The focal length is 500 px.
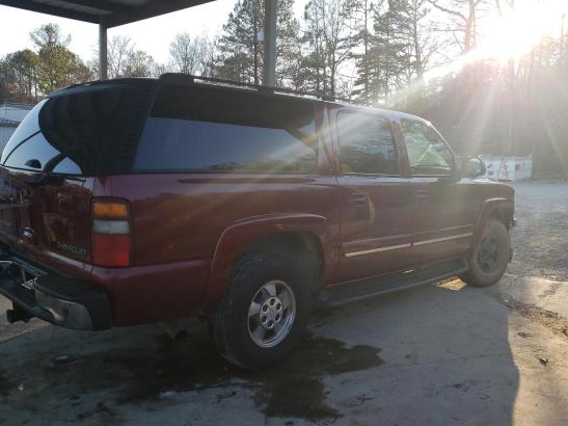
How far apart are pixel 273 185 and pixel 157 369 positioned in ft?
5.11

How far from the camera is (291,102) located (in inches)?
149

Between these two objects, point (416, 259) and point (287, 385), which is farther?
point (416, 259)

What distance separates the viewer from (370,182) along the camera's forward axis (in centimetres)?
416

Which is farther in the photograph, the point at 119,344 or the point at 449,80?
the point at 449,80

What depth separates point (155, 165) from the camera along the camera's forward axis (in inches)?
112

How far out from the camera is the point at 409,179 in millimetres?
4581

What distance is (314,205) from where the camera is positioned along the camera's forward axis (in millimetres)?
3682

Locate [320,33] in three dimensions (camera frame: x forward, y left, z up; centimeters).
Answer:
(4435, -324, 1603)

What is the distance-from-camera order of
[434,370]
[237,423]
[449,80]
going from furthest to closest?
[449,80] > [434,370] > [237,423]

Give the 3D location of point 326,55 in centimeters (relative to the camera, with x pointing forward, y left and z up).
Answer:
(4350, -372, 1380)

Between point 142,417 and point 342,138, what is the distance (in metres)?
2.51

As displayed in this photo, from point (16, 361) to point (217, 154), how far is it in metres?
2.18

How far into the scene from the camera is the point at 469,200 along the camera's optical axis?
5.28 meters

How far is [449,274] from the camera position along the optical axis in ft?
16.7

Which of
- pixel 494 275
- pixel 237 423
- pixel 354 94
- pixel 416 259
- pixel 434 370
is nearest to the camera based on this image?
pixel 237 423

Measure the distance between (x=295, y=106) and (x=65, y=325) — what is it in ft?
7.25

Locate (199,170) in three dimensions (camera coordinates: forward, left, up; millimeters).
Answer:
(3024, 517, 259)

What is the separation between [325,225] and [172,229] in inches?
52.5

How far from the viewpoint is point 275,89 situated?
373cm

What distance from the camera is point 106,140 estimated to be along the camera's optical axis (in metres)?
2.82

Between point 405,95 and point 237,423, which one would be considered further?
point 405,95

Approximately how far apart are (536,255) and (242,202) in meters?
5.79
